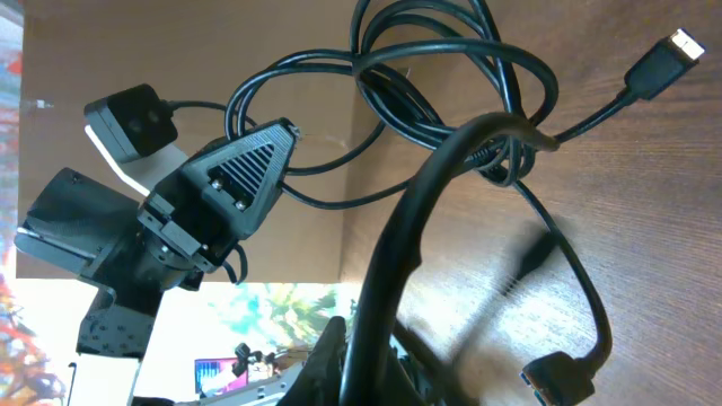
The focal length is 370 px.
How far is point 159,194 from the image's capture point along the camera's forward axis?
0.227 m

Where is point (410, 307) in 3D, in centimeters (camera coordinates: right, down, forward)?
(8.6, 17.3, 60.3)

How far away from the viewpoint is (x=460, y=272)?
47.0 centimetres

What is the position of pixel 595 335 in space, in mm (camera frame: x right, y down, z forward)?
(187, 105, 286)

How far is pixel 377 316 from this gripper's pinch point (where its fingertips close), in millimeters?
28

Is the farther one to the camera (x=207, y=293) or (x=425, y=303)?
(x=207, y=293)

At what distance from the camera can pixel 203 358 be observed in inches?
96.45

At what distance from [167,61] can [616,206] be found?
91.2 cm

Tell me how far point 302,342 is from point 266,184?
260.2 centimetres

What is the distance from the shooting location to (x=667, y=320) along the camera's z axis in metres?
0.239

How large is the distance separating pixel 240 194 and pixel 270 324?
250.4 cm

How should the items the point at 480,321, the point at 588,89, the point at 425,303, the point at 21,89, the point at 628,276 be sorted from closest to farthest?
the point at 628,276
the point at 588,89
the point at 480,321
the point at 425,303
the point at 21,89

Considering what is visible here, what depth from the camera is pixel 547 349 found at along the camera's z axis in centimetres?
33.0

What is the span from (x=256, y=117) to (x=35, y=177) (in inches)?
19.42

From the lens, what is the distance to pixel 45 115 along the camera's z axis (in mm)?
785

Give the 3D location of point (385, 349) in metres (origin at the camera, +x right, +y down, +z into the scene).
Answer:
(0.005, 0.027, 0.068)

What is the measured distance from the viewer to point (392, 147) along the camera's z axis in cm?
72.6

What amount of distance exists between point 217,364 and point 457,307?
8.119 feet

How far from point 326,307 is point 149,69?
2.114 meters

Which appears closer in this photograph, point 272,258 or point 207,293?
point 272,258

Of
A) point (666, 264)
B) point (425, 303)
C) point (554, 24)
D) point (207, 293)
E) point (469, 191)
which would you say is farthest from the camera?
point (207, 293)

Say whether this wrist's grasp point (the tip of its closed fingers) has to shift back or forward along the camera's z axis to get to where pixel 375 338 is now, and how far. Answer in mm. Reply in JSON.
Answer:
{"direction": "back", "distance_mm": 27}

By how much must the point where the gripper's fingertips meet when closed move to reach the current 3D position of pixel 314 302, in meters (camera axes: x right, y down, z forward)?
(-0.311, 0.684, 2.518)

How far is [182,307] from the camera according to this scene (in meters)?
2.378

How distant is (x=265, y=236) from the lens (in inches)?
37.90

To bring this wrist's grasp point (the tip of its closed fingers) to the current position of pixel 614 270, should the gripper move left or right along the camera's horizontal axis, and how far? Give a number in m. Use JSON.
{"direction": "right", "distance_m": 0.194}

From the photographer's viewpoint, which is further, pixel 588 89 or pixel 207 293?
pixel 207 293
